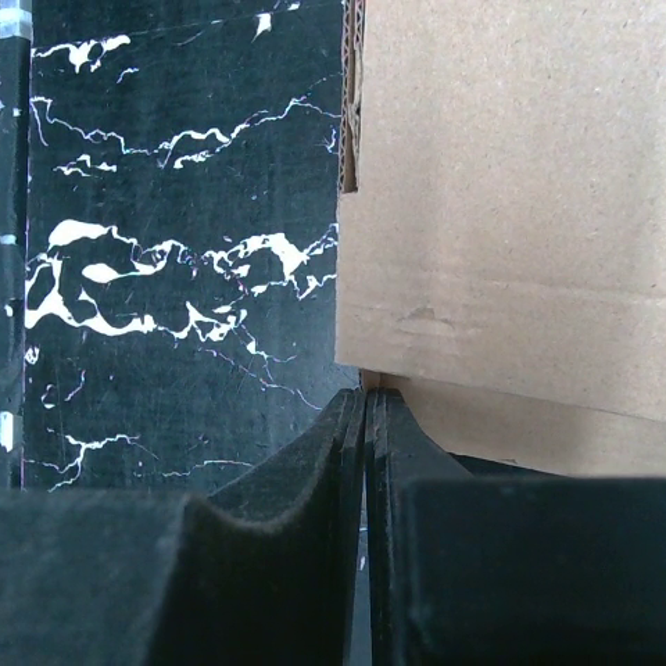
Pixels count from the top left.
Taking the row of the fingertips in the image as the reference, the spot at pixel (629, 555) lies below it.
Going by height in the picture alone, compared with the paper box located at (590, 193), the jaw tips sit lower.
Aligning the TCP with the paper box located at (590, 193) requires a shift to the right.
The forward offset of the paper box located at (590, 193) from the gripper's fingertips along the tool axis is 5mm.
